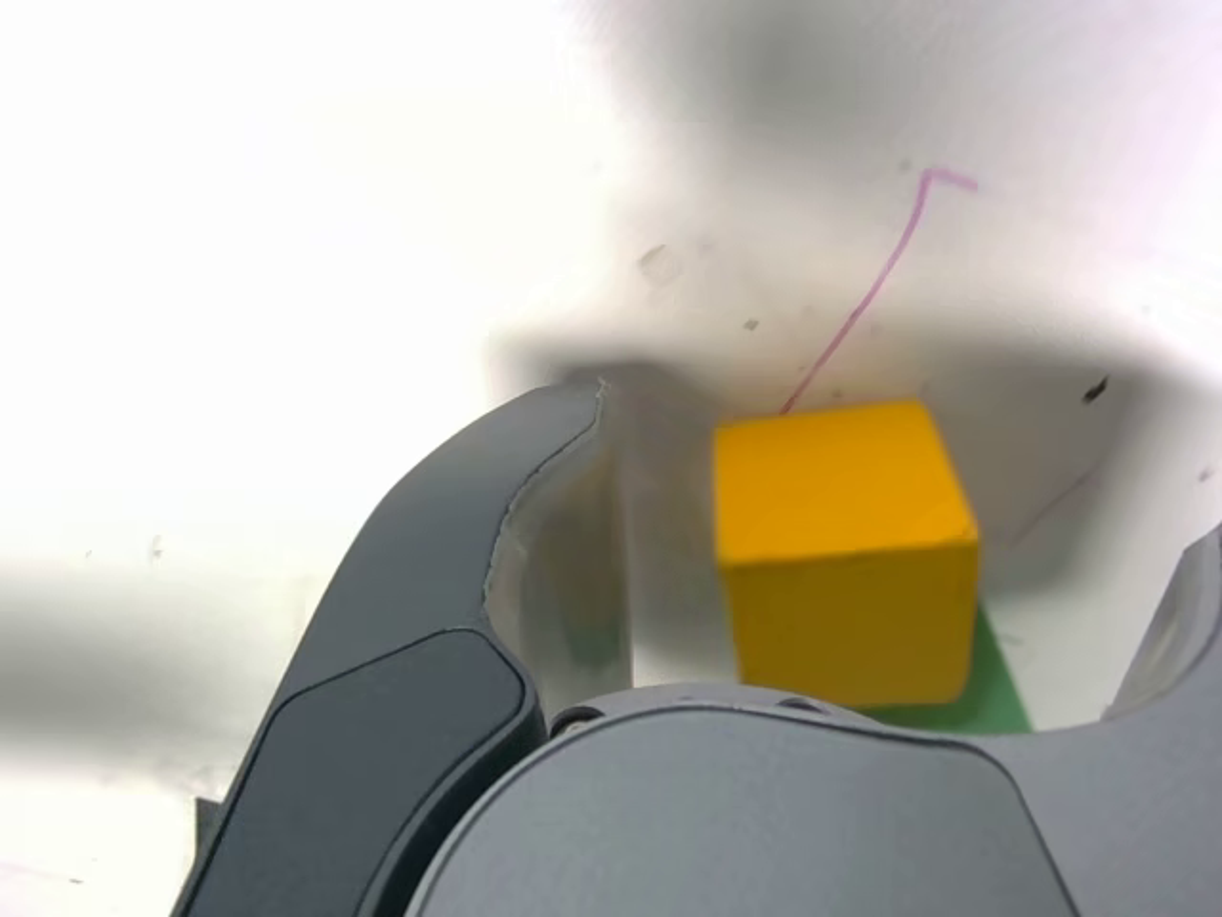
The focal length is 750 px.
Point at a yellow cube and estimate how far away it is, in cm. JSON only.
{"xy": [846, 526], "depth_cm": 11.8}
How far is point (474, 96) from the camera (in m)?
0.12
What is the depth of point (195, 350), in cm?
15.3
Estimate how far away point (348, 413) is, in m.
0.16
